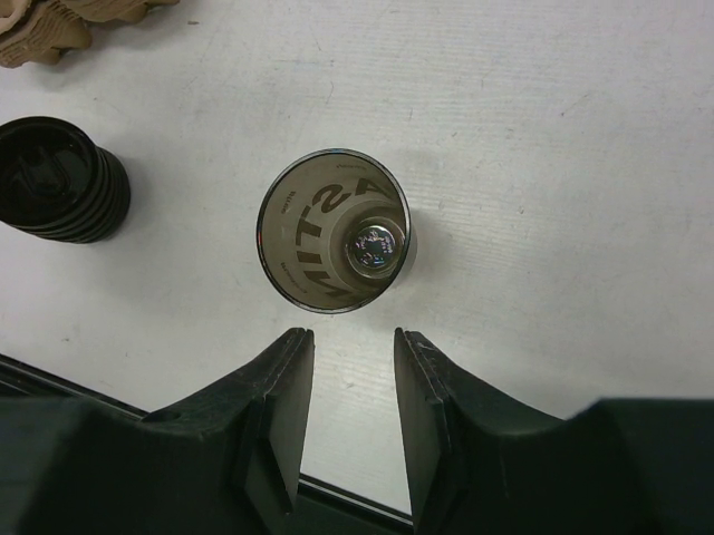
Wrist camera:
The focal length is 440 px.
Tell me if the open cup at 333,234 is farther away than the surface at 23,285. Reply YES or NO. NO.
